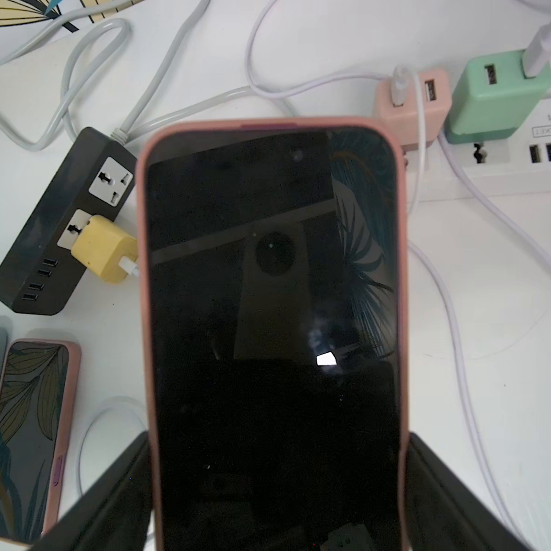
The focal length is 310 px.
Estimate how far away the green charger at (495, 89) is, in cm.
18.2
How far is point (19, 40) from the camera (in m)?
0.383
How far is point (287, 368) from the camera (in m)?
0.082
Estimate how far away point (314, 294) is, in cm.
8.2
